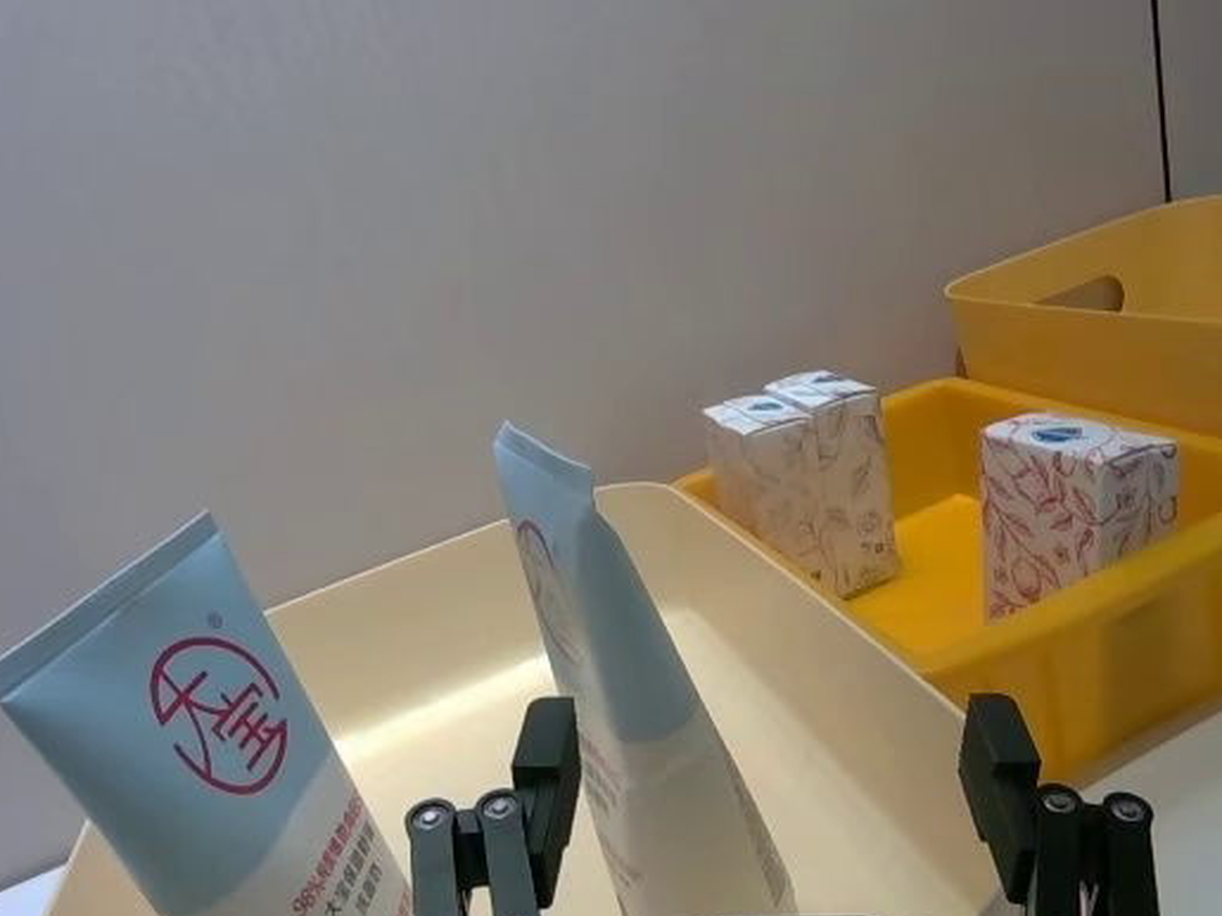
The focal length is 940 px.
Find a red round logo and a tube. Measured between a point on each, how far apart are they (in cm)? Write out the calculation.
Red round logo: at (212, 691), depth ≈ 21.0 cm
Tube: at (160, 698), depth ≈ 19.5 cm
Offset across the image ≈ 0.2 cm
Depth offset = 21.0 - 19.5 = 1.5 cm
Distance = sqrt(offset across the image^2 + depth offset^2) = sqrt(0.2^2 + 1.5^2) = 1.5 cm
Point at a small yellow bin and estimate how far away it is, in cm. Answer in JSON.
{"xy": [1173, 622], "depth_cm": 31.6}
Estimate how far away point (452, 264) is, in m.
0.43
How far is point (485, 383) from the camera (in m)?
0.45
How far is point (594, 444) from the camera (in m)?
0.48
